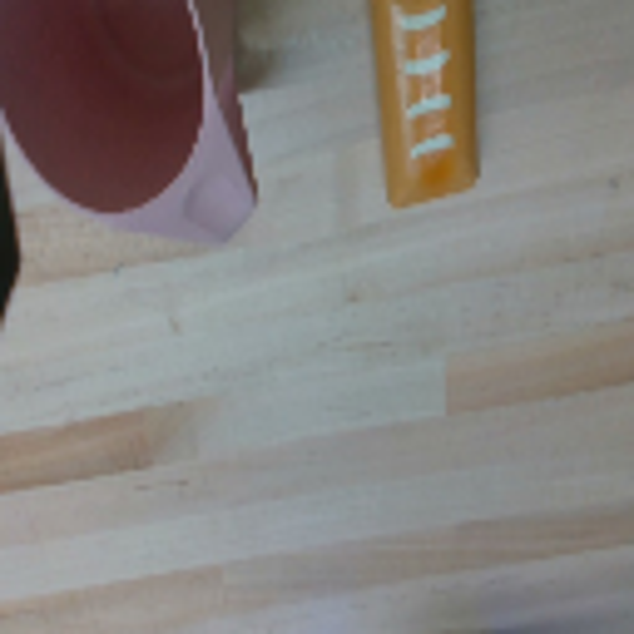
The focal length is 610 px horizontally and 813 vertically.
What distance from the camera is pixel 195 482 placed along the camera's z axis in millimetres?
411

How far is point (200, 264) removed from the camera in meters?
0.358

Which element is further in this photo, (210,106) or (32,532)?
(32,532)

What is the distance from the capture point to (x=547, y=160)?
0.339 m

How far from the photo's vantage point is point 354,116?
330 millimetres

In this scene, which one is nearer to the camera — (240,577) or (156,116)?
(156,116)

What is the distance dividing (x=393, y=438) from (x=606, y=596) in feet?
0.634

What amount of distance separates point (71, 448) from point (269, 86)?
21.9 cm

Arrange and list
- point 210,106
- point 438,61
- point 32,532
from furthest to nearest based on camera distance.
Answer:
point 32,532
point 438,61
point 210,106

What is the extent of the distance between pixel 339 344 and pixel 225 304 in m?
0.072

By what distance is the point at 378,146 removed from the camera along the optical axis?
13.26 inches

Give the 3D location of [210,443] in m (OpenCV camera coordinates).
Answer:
(-0.070, 0.063, 0.400)

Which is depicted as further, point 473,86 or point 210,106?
point 473,86

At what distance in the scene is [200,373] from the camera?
0.382m

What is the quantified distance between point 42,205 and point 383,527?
0.875ft

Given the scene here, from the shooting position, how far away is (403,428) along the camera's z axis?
15.64 inches

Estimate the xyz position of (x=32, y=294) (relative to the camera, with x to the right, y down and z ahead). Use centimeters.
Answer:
(-16.8, -0.9, 36.4)

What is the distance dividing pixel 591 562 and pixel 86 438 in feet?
1.160

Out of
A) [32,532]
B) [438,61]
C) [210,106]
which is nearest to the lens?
[210,106]

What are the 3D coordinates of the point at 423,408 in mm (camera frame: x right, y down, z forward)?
(68, 45, 392)

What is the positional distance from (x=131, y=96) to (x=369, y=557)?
0.913ft

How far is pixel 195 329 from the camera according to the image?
371 millimetres

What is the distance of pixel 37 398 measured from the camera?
388 millimetres
